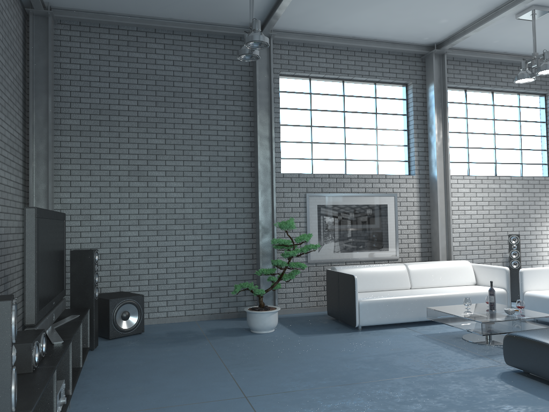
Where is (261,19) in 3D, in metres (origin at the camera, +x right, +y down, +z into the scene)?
(-0.17, -2.48, 6.32)

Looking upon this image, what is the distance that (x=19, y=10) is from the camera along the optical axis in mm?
5535

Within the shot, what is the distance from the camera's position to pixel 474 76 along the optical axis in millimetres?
7849

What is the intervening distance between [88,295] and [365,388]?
9.76ft

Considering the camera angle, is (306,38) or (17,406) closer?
(17,406)

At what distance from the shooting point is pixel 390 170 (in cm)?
755

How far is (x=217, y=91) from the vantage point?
6.62 metres

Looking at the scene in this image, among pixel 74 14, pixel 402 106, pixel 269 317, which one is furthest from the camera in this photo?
pixel 402 106

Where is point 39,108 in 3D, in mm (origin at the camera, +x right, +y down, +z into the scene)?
(-2846, -1180, 5768)

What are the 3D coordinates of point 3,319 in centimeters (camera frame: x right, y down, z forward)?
(-86, 36, 151)

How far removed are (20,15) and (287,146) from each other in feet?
12.4

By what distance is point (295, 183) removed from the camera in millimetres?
6881

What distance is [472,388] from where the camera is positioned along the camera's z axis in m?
3.62

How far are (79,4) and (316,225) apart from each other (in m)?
4.21

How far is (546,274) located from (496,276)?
0.59 metres

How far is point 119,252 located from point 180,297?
0.99 meters

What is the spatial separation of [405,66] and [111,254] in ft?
17.0

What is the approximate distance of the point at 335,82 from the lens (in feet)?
24.1

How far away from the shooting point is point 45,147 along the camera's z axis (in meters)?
5.76

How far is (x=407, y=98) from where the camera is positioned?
765cm

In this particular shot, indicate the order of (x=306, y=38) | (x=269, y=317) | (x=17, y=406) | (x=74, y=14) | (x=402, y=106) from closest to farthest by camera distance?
(x=17, y=406)
(x=269, y=317)
(x=74, y=14)
(x=306, y=38)
(x=402, y=106)

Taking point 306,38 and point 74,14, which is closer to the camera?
point 74,14
